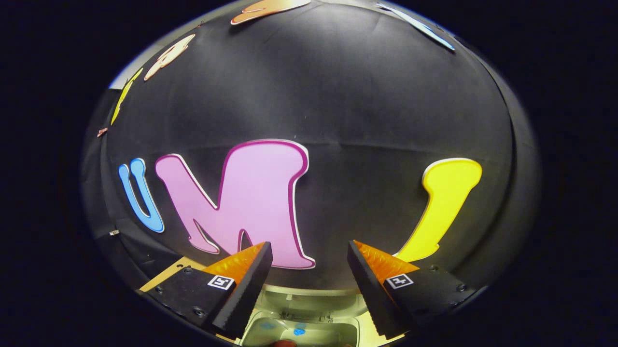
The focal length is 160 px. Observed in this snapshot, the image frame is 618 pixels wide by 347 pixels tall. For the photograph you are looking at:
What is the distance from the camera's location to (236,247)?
0.898 feet

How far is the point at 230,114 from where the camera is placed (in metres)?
0.180

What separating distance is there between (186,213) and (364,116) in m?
0.390

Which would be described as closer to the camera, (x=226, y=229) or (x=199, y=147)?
(x=199, y=147)

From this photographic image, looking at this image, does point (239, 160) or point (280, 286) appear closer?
point (239, 160)

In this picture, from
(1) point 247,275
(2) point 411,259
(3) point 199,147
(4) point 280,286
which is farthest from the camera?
(4) point 280,286

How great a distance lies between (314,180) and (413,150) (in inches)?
5.50

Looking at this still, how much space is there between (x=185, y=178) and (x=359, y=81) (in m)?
0.329

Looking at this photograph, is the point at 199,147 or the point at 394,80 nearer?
the point at 394,80

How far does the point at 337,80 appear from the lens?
5.87 inches

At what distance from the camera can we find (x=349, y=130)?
0.170 m

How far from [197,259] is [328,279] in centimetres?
43.7

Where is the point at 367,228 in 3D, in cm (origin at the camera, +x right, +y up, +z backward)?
(9.1, -8.9, -21.9)

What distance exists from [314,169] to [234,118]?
13.5 centimetres

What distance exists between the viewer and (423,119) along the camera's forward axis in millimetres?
147

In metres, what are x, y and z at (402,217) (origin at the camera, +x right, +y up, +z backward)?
(0.145, -0.069, -0.205)

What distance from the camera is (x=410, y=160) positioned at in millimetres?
170

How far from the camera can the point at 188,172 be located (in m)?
0.216

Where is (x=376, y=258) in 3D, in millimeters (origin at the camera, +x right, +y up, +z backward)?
(54, -73, -101)

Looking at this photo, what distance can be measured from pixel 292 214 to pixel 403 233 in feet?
0.639

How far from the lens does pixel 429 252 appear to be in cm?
23.6

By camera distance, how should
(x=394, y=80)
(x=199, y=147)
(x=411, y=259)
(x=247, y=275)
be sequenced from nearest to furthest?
(x=247, y=275)
(x=394, y=80)
(x=199, y=147)
(x=411, y=259)

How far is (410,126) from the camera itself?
15.5 cm
